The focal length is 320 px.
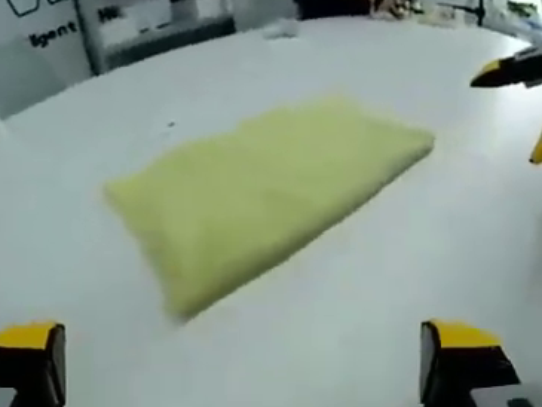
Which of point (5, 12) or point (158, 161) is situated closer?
point (158, 161)

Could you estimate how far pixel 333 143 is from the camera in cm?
38.9

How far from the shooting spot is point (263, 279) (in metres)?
0.244

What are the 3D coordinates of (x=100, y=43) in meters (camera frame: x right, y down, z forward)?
(-1.067, -1.004, 1.597)

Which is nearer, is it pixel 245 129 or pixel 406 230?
pixel 406 230

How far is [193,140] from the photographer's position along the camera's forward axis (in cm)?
42.3

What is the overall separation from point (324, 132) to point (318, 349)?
0.289 metres

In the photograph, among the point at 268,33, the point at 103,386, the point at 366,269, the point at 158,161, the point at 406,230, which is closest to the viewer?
the point at 103,386

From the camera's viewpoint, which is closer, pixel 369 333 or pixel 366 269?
pixel 369 333

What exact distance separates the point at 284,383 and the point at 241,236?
0.135m

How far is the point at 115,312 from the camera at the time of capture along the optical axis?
8.76 inches

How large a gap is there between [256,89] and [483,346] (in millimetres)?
558

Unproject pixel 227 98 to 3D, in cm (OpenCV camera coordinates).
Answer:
(-7.5, -18.7, 53.9)

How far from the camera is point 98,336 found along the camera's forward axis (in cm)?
20.5

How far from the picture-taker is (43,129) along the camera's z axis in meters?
0.549

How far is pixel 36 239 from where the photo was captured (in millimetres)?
289

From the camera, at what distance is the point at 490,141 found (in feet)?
1.240

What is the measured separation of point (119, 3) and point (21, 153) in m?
2.236

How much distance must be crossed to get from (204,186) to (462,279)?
0.272 meters

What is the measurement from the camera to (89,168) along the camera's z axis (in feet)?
1.302

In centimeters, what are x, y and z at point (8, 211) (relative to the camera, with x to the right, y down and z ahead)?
(-36.9, 1.8, 33.3)

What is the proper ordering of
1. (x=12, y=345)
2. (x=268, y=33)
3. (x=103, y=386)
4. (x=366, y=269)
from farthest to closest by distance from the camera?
(x=268, y=33) → (x=366, y=269) → (x=103, y=386) → (x=12, y=345)

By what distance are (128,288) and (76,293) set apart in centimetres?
5.4
